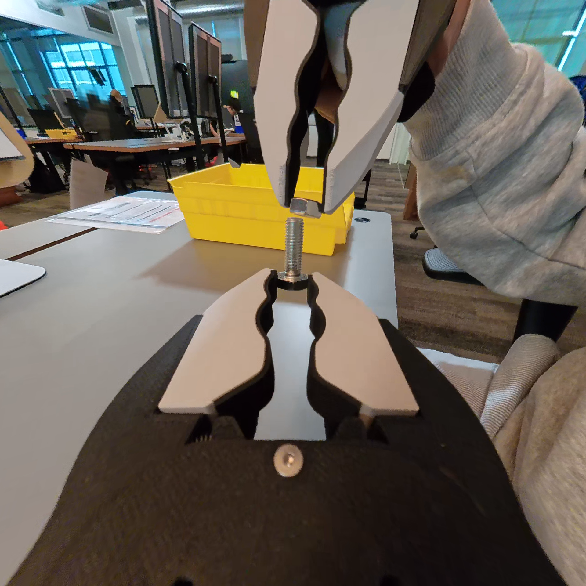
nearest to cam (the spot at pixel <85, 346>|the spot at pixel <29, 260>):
The spot at pixel <85, 346>
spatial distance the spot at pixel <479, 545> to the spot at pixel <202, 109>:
154.9 cm
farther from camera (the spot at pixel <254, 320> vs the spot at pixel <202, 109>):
The spot at pixel <202, 109>
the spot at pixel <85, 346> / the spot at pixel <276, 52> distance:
29.0 cm
